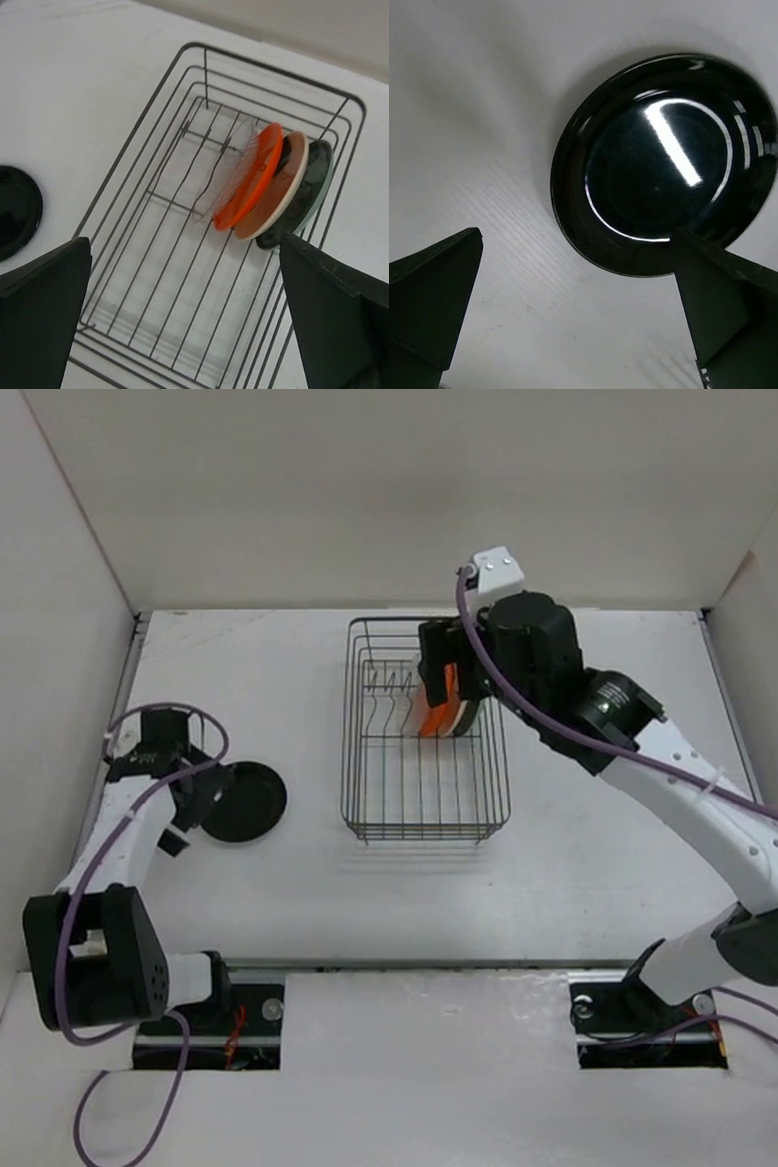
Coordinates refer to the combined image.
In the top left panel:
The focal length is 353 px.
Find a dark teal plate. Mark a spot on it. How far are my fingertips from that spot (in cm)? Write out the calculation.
Where the fingertips would meet: at (185, 242), depth ~ 14.9 cm
Dark teal plate: at (312, 182), depth ~ 37.7 cm
Ahead = object depth - fingertip depth = 37.7 - 14.9 = 22.8 cm
Right of the fingertips ~ 12.9 cm
Down from the fingertips ~ -3.5 cm
Distance = sqrt(ahead**2 + right**2 + down**2) = sqrt(22.8**2 + 12.9**2 + (-3.5)**2) = 26.4 cm
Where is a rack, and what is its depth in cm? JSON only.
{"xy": [148, 116], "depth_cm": 55.6}
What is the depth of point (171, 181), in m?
0.518
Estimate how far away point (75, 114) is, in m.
0.563
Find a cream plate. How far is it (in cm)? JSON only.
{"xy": [280, 190], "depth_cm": 37.7}
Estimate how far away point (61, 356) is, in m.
0.115
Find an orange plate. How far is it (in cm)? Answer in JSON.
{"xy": [257, 170], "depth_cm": 41.4}
